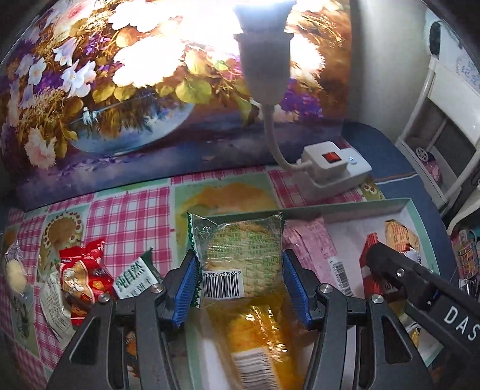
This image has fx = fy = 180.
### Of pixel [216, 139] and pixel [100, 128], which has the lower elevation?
pixel [216, 139]

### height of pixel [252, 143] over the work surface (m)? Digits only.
0.032

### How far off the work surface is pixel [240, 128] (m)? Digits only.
0.051

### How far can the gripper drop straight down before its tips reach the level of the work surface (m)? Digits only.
0.040

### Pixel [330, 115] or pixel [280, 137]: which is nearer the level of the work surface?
pixel [280, 137]

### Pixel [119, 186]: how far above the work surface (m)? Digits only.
0.000

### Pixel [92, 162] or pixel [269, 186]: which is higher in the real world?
pixel [92, 162]

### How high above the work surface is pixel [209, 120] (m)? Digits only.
0.063

